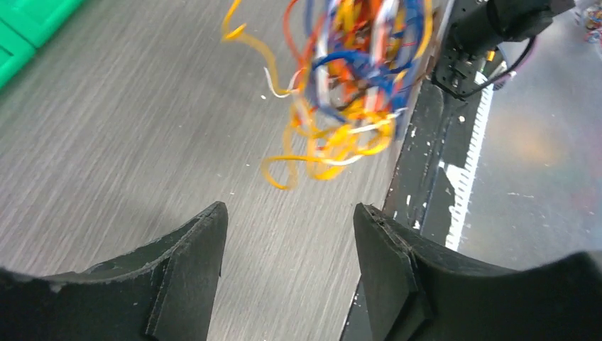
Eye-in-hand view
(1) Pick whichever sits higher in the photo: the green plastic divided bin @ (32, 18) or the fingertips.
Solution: The green plastic divided bin @ (32, 18).
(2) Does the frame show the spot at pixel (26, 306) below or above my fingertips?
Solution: Below.
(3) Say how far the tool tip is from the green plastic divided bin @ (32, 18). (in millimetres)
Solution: 271 millimeters.
